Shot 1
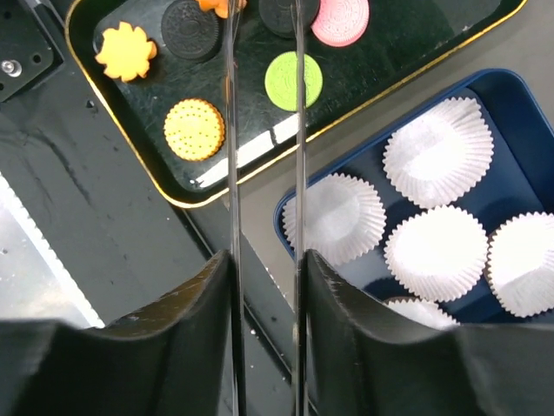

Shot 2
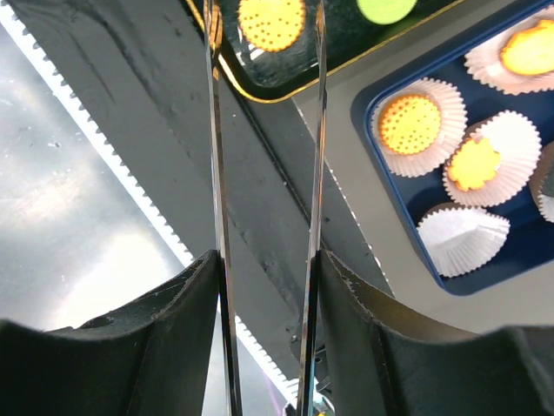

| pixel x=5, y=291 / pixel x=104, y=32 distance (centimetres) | 28 |
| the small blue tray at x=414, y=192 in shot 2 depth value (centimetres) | 31 |
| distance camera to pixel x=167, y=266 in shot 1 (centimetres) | 30 |
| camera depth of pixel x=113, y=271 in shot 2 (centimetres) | 34 |
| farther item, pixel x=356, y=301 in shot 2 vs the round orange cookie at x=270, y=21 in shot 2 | round orange cookie at x=270, y=21 in shot 2 |
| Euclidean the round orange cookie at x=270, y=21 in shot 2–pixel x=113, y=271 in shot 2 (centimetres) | 27 |
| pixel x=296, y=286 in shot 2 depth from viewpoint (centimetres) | 35 |
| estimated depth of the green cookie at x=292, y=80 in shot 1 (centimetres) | 26 |
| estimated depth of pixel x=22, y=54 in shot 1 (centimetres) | 28 |
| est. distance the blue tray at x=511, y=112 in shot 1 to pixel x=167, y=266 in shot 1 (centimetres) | 29 |
